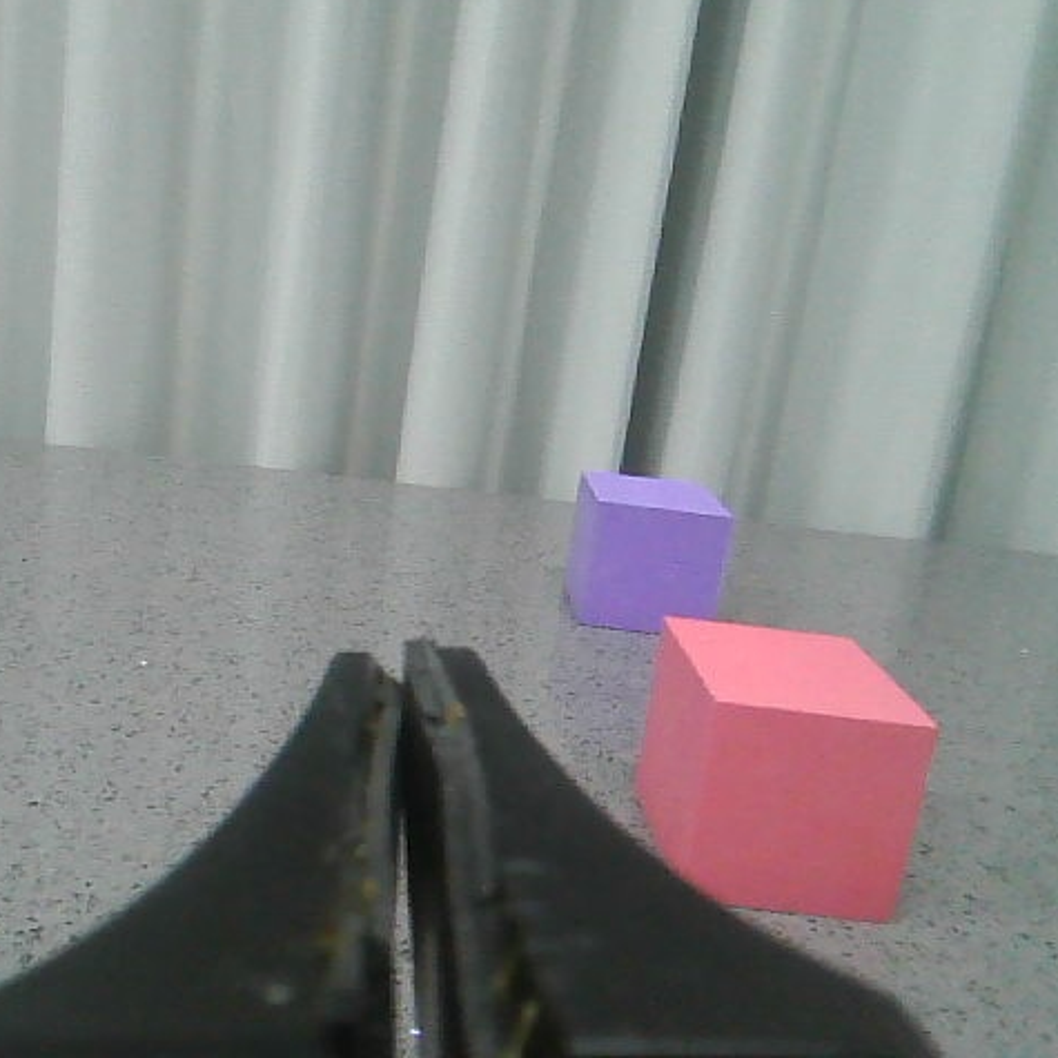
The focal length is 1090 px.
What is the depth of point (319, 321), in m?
0.71
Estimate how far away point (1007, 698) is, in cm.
47.2
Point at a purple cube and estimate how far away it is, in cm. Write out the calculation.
Location: (651, 544)
Opposite edges: (638, 629), (660, 479)
Apparent size = √((660 - 638)² + (629 - 479)²) = 152 px
Real size ≈ 7.4 cm
Distance from the camera = focal length · real size / apparent size = 1090 · 7.4 / 152 = 53.1 cm
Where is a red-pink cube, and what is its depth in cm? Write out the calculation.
Location: (785, 762)
Opposite edges: (643, 746), (922, 794)
Apparent size = √((922 - 643)² + (794 - 746)²) = 283 px
Real size ≈ 8.1 cm
Distance from the camera = focal length · real size / apparent size = 1090 · 8.1 / 283 = 31.2 cm
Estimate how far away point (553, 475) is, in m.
0.74
